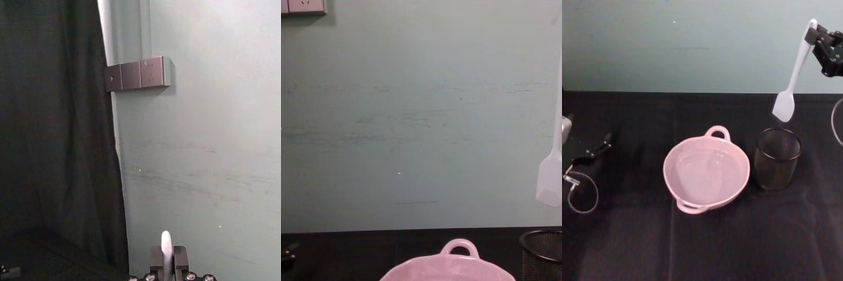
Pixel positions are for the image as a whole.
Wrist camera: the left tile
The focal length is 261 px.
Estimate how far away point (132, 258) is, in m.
1.113
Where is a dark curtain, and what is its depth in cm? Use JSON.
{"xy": [25, 129], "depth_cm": 87.1}
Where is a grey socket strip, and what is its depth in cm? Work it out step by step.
Position in the image: (138, 73)
Opposite edges: (137, 61), (139, 87)
Size in the image = sqrt((139 - 137)^2 + (87 - 61)^2) = 26 px
Physical size: about 8.3 cm
Distance from the camera = focal length * physical size / size in the image = 261 * 8.3 / 26 = 83.3 cm
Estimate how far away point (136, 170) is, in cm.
99.6
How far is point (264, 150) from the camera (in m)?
0.682
